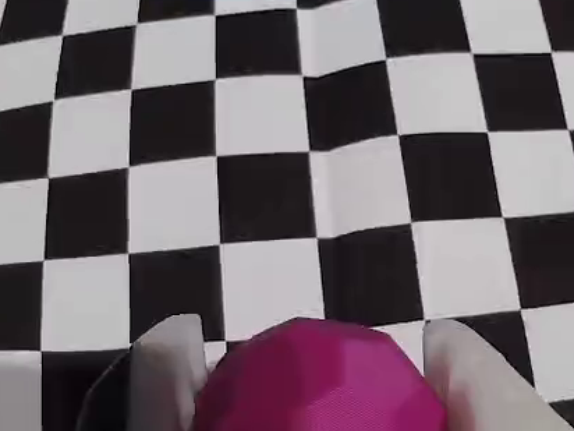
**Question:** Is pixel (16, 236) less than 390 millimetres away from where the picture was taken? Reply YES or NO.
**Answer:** YES

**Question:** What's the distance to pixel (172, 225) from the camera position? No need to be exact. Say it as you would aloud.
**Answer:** One hundred sixty millimetres

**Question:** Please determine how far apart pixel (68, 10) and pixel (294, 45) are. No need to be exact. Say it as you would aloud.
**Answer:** Sixty-two millimetres

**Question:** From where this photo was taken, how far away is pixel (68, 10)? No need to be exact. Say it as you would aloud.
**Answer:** One hundred eighty-seven millimetres

